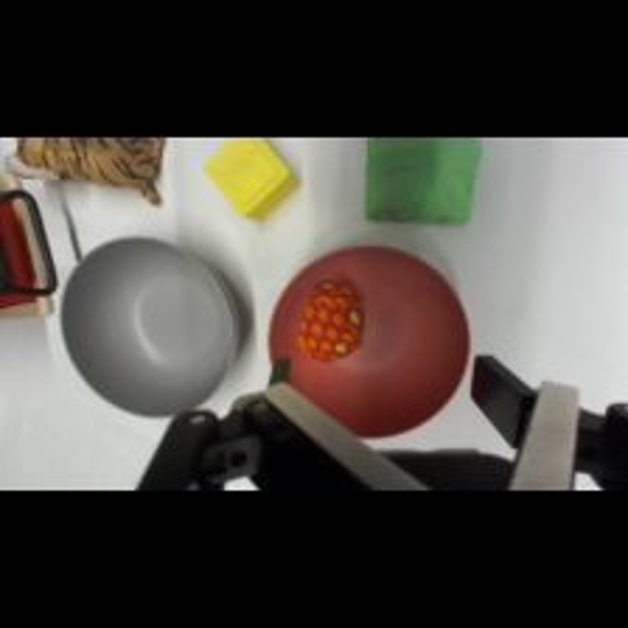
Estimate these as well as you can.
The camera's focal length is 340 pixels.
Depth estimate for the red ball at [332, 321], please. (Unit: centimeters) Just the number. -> 30.8
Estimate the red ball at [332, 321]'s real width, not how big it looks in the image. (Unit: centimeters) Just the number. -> 5.7
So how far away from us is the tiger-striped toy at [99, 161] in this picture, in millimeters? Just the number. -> 293
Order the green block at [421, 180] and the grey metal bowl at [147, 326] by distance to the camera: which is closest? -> green block
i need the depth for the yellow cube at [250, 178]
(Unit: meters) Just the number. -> 0.287
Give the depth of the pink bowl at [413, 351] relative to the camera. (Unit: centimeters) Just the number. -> 33.5
